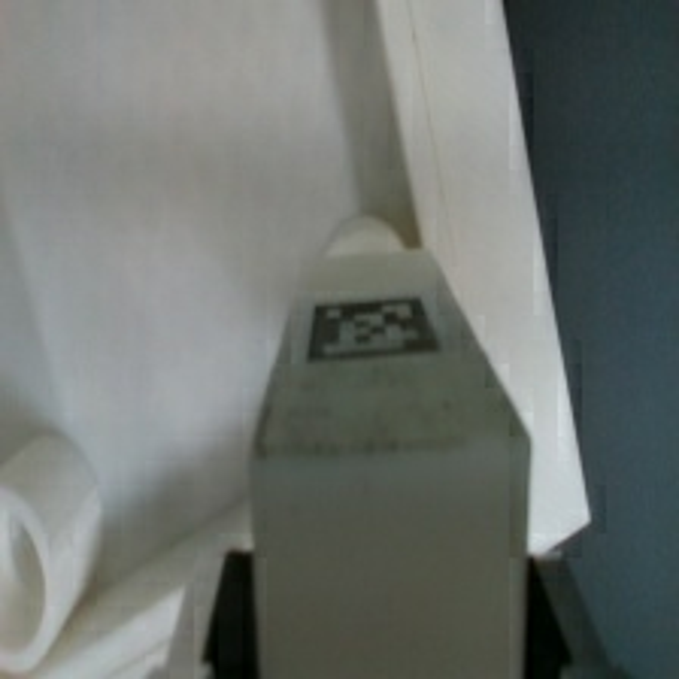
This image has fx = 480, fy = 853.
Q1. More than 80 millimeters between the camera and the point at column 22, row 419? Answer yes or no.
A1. Yes.

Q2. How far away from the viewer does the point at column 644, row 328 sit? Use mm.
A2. Roughly 147 millimeters.

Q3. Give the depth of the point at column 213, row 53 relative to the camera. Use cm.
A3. Roughly 14.6 centimeters.

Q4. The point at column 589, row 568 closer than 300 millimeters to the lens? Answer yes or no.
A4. Yes.

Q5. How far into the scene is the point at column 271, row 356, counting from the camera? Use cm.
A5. Roughly 15.3 centimeters.

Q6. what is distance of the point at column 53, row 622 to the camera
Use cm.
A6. Roughly 14.1 centimeters.

